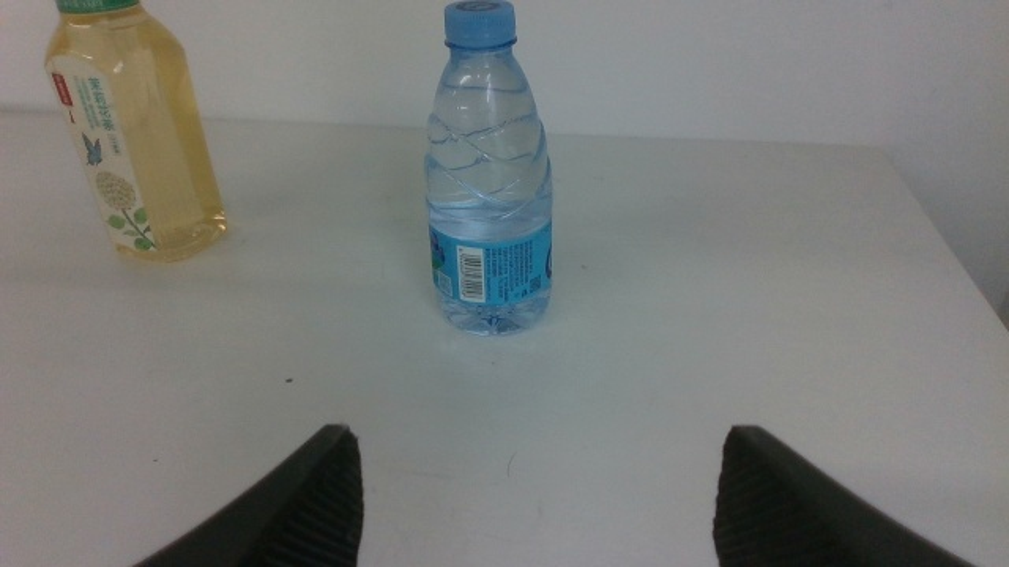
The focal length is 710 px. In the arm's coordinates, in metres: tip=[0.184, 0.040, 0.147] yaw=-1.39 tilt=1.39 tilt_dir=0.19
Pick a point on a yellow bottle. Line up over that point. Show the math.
Yellow bottle: pixel (136, 142)
Spot straight below the gripper: below the picture
Offset right in the picture ≈ -0.222 m
Offset up in the picture ≈ 0.311 m
Picture right, in the arm's axes = (cos(yaw), sin(yaw)) = (cos(-1.39), sin(-1.39)) = (0.180, -0.984)
Picture up, in the arm's axes = (-sin(yaw), cos(yaw)) = (0.984, 0.180)
Move = offset right * picture right + offset up * picture up = -0.222 * (0.180, -0.984) + 0.311 * (0.984, 0.180) = (0.266, 0.274) m
New position = tip + move = (0.184, 0.040) + (0.266, 0.274) = (0.450, 0.314) m
Length of the move = sqrt(0.266^2 + 0.274^2) = 0.382 m
Lined up already (within 0.02 m)? 0.382 >= 0.02, so no
